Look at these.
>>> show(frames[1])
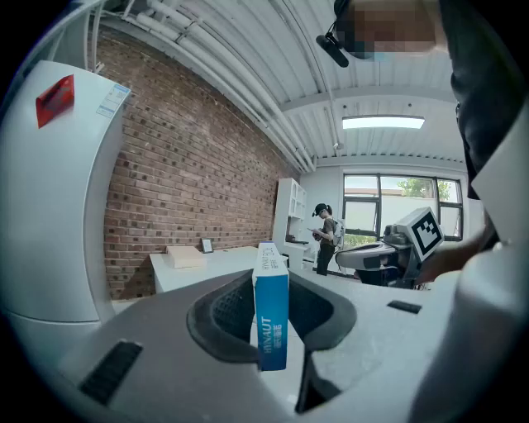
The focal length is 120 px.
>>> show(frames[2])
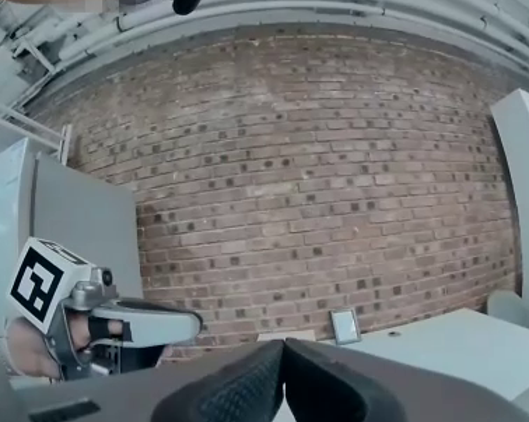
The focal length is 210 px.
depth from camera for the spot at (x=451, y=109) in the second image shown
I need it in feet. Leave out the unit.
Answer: 3.2
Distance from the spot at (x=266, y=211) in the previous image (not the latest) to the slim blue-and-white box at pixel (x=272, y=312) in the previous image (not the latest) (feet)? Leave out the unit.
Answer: 6.5
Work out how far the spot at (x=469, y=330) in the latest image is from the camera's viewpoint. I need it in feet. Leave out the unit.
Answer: 1.8
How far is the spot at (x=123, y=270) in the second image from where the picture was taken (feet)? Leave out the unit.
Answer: 2.4
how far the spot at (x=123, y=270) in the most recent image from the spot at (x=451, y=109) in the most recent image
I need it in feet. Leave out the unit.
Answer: 6.2
